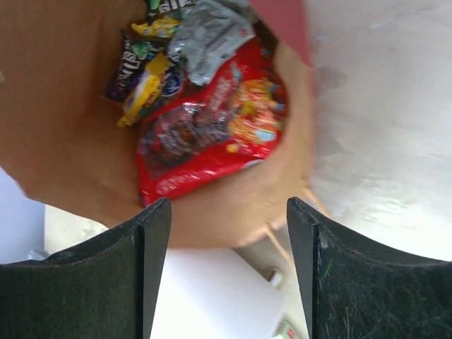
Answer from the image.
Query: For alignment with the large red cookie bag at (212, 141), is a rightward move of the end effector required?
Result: Nope
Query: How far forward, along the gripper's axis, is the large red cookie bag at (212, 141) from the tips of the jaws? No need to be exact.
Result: 16 centimeters from the fingertips.
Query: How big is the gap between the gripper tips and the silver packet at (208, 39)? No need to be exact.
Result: 24 centimeters from the fingertips.
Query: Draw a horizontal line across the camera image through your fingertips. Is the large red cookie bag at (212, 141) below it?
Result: Nope.
